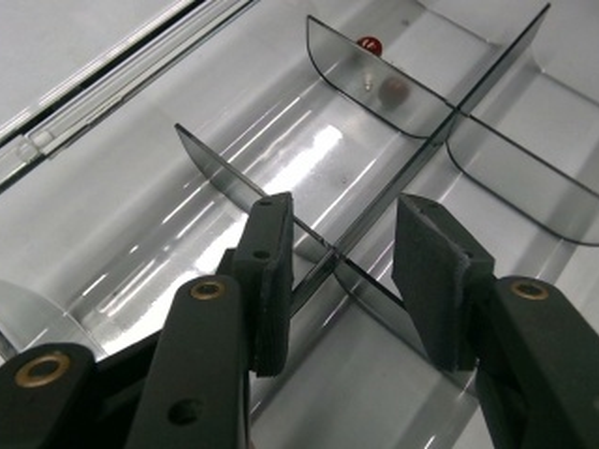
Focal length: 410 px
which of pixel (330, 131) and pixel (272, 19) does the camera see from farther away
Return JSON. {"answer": "pixel (272, 19)"}
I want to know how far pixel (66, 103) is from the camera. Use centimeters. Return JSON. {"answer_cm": 15.6}
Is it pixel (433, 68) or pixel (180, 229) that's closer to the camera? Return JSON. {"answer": "pixel (180, 229)"}
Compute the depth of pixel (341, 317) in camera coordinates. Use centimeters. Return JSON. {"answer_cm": 12.1}
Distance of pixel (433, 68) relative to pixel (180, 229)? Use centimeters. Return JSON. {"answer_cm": 11.4}
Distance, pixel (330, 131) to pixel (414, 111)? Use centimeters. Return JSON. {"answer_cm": 3.0}
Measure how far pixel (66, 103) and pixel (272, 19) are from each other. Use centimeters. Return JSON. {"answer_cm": 8.8}
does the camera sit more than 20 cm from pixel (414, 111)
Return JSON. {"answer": false}
